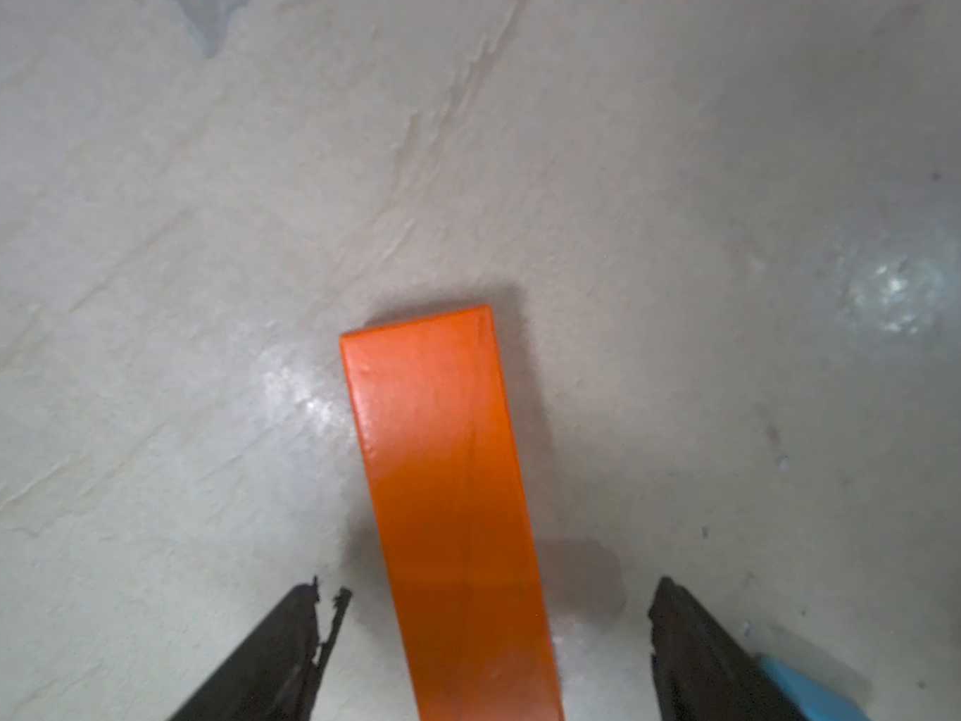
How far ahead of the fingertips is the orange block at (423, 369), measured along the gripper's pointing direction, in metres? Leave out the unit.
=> 0.012
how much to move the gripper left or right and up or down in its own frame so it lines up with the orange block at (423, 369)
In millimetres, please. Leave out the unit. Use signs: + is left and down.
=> (12, -48)
